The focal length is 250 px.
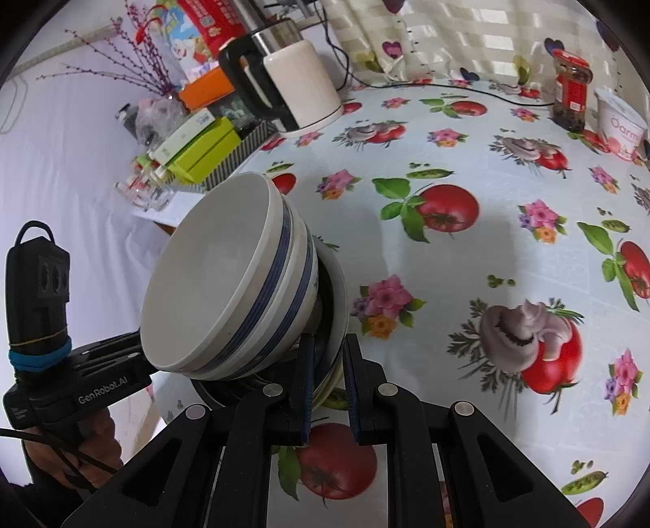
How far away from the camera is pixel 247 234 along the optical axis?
0.495 feet

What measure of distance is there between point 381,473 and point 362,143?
397mm

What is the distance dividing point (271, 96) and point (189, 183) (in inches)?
11.10

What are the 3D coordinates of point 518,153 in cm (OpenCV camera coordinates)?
(24.6, -15.5, 21.6)

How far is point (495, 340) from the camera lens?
15.2 centimetres

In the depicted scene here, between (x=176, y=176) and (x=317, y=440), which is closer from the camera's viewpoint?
(x=317, y=440)

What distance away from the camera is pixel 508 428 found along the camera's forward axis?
0.380ft

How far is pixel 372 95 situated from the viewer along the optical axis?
0.43 m

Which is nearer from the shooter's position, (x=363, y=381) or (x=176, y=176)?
(x=363, y=381)

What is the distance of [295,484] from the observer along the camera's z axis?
0.15 metres

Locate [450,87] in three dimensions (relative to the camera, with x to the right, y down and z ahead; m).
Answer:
(0.255, -0.382, 0.350)

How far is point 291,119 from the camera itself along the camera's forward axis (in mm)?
399

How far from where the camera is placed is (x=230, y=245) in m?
0.16

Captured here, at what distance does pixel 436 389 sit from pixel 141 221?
3.923 ft

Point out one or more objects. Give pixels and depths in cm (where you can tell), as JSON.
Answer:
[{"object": "yoghurt tub", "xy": [620, 122]}, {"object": "cream kettle", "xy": [301, 81], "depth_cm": 34.1}, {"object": "red-lidded jar", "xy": [571, 94]}]

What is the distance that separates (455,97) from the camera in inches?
12.82

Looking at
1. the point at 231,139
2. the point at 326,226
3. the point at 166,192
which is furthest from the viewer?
the point at 166,192

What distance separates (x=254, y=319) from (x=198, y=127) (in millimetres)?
505
